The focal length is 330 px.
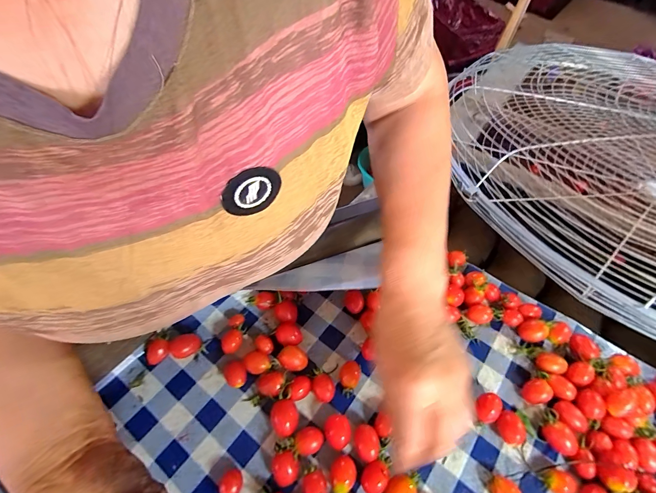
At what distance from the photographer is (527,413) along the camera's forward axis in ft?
1.175

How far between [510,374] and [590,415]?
7.8 cm

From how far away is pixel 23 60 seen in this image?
141mm

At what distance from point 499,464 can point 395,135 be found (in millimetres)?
344

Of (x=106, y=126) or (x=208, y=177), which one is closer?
(x=106, y=126)

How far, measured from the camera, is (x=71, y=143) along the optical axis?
158 mm

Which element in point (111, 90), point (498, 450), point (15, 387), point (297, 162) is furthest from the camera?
point (498, 450)

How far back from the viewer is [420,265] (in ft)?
0.922

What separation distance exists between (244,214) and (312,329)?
9.28 inches

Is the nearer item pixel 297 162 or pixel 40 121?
pixel 40 121

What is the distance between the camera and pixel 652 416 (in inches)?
13.82

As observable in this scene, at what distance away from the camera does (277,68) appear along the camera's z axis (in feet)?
0.566

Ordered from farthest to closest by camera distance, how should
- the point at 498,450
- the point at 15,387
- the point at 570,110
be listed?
the point at 570,110 > the point at 498,450 > the point at 15,387

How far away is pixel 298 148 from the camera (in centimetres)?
20.3

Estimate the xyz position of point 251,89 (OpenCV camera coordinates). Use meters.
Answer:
(-0.040, -0.082, 0.172)

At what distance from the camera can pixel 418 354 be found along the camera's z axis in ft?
0.812

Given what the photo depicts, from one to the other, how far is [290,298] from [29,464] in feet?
0.840

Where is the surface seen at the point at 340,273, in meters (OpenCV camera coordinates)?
(0.015, 0.032, 0.387)

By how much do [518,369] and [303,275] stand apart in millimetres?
279

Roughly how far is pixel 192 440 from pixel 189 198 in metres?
0.275

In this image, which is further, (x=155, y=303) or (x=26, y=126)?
(x=155, y=303)

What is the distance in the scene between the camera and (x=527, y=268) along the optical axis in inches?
21.22

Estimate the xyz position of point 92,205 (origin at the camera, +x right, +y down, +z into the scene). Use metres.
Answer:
(-0.124, -0.021, 0.173)
